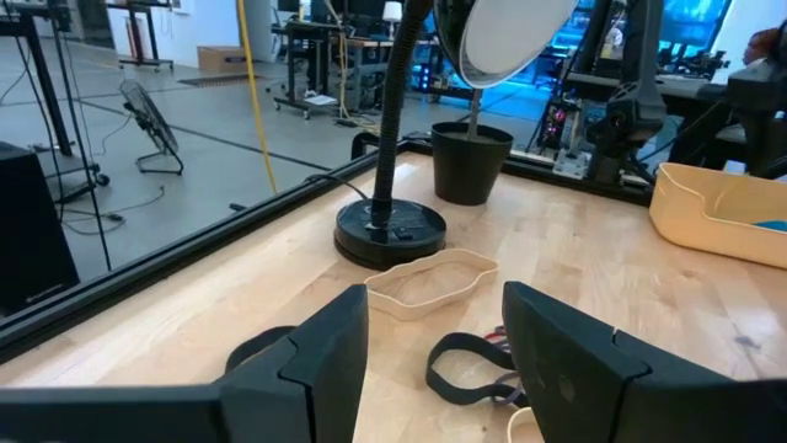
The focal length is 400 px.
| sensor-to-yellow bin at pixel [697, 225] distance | 496 millimeters |
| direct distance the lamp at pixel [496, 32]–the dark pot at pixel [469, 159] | 265 millimeters |
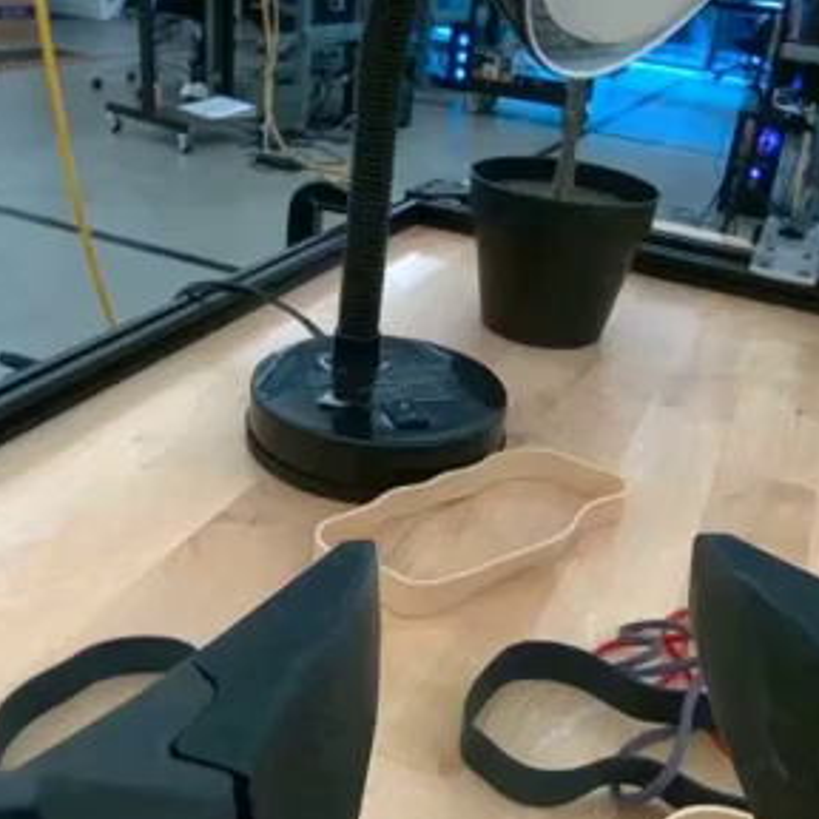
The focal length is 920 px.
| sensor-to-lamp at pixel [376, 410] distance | 423 millimeters |
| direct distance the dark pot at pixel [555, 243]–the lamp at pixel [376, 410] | 180 millimeters |
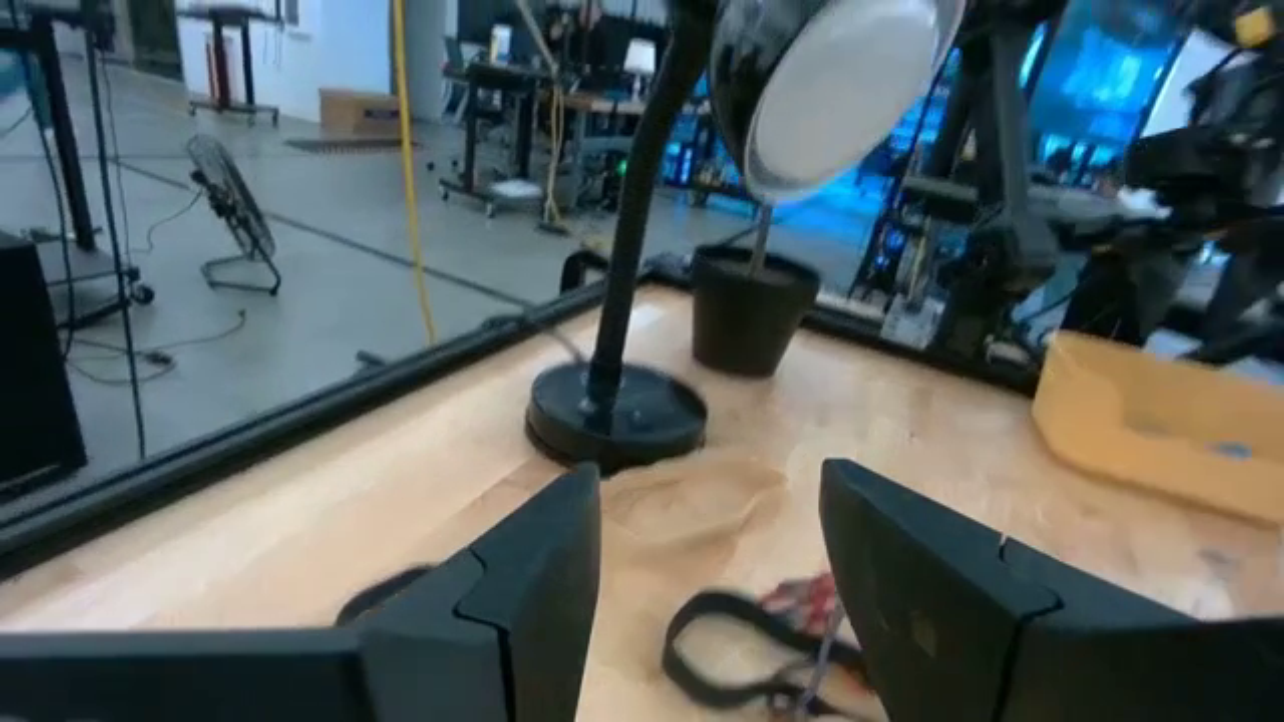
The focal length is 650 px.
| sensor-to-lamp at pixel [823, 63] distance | 271 millimeters |
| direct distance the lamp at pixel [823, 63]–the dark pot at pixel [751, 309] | 290 millimeters |
